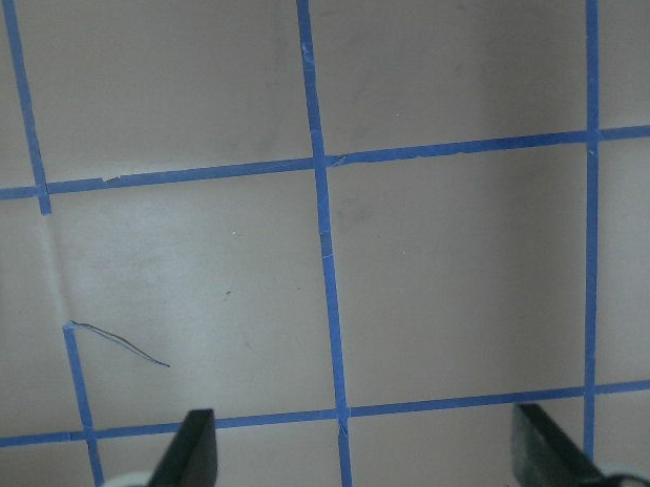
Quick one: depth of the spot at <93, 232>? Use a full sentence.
The spot at <93, 232> is at a depth of 43.7 cm.
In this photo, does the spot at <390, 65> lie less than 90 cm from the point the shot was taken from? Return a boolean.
True
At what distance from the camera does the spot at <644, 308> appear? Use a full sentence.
The distance from the camera to the spot at <644, 308> is 45.3 cm.
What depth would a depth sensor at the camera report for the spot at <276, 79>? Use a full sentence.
In this image, the depth of the spot at <276, 79> is roughly 41.2 cm.
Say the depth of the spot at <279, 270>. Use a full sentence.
The distance between the lens and the spot at <279, 270> is 44.4 cm.
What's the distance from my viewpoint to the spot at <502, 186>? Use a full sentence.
The z-distance from the camera to the spot at <502, 186> is 43.0 cm.
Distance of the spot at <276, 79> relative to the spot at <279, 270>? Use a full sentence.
Going straight from the spot at <279, 270> to the spot at <276, 79> covers 16.6 cm.
